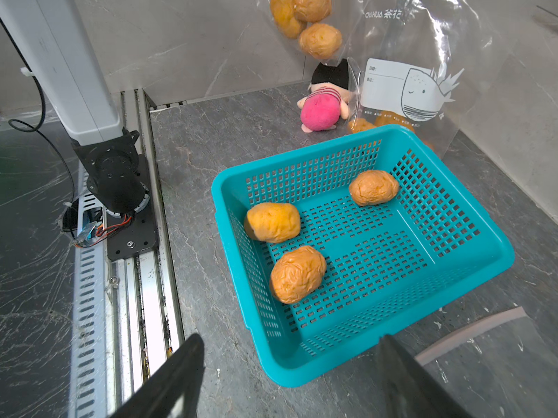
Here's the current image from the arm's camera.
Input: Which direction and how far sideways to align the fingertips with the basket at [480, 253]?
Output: Right 26.0 centimeters
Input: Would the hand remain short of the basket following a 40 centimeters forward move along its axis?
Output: No
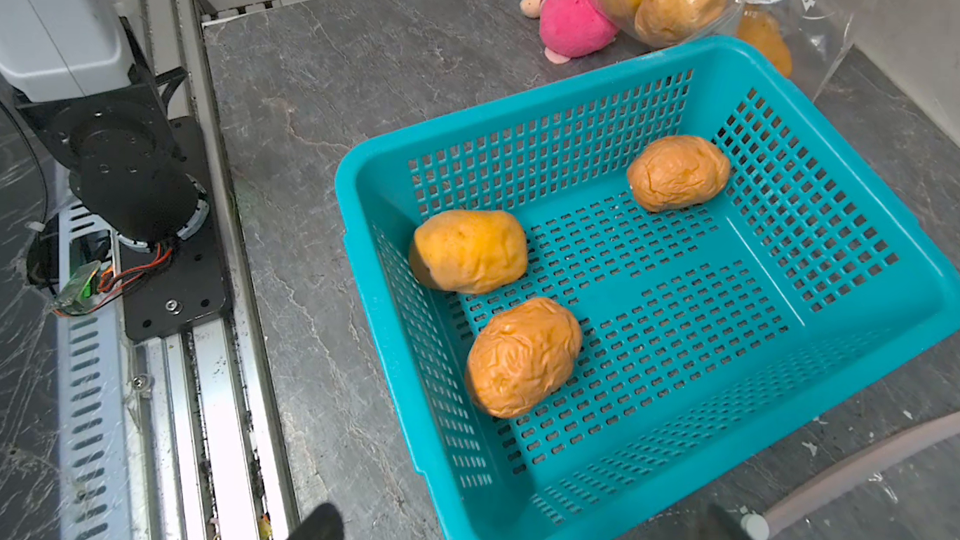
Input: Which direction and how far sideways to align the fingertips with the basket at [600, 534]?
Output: Right 3.3 centimeters
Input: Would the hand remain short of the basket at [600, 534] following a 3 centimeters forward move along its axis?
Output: Yes
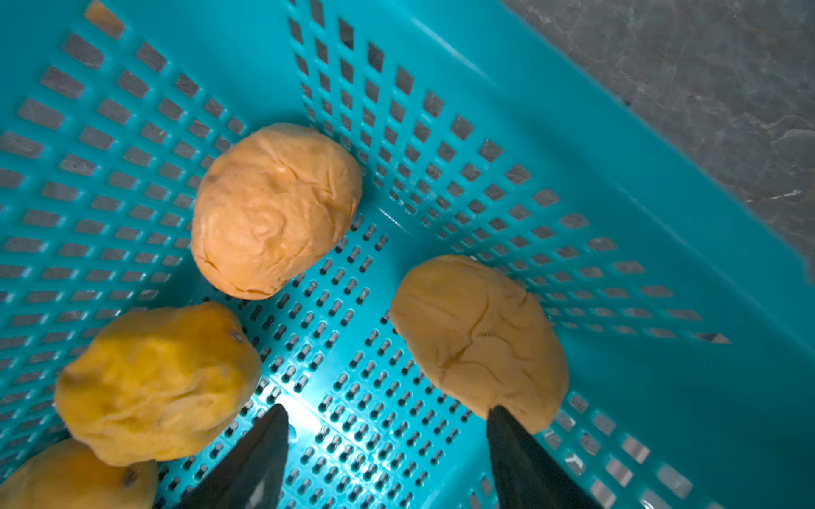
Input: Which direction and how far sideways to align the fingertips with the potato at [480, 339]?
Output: Right 3.4 centimeters
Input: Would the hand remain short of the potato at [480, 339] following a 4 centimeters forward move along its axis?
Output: No
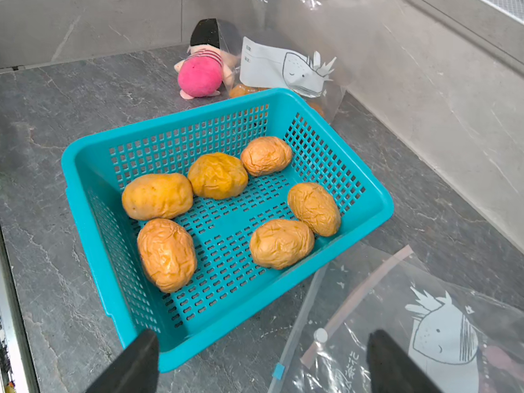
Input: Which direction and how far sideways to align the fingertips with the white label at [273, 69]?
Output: Right 0.3 centimeters
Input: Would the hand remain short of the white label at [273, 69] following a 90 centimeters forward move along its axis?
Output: No
